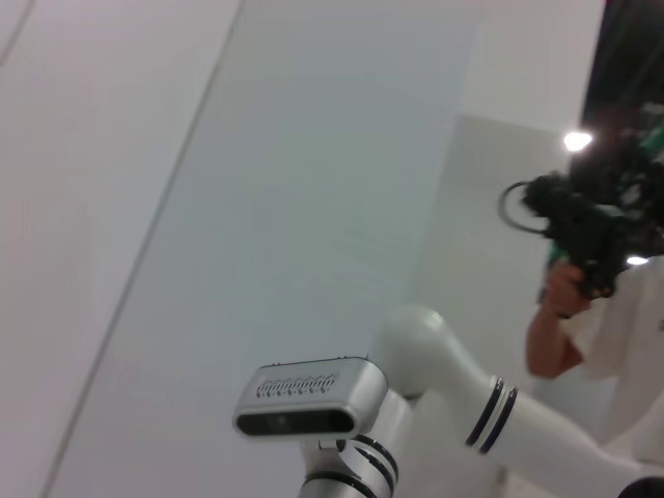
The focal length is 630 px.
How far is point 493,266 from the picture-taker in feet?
6.28

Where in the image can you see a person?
(581, 312)

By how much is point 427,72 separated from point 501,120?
1.08 m

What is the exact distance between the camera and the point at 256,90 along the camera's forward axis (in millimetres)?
1017

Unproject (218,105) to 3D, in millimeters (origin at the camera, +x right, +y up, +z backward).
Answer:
(-171, 235, -1012)

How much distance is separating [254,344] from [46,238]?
1.067 ft

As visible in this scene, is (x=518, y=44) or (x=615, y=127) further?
(x=615, y=127)

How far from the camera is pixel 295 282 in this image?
3.134 feet

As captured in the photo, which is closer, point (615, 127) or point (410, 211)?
point (410, 211)

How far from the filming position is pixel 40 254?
759mm

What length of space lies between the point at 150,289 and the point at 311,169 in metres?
0.31

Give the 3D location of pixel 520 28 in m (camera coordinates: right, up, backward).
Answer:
(0.643, 0.739, -2.105)

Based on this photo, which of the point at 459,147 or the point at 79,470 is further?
the point at 459,147

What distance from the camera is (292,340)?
3.060 feet

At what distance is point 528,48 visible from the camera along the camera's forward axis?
208.9 centimetres

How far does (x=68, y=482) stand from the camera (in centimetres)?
88.0

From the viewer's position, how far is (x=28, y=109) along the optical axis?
0.66 metres

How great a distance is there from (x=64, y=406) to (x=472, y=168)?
4.781 ft
